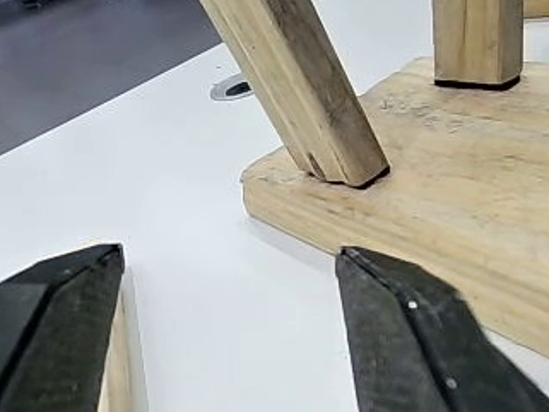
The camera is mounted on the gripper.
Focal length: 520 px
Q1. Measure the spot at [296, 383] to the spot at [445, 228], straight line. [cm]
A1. 7.2 cm

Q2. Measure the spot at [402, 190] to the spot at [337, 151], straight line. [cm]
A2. 2.9 cm

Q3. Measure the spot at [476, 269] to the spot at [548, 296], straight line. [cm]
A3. 2.1 cm

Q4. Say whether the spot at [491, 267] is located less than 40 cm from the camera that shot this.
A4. yes

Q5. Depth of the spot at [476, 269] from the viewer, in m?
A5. 0.163 m

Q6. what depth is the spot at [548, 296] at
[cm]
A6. 14.7 cm

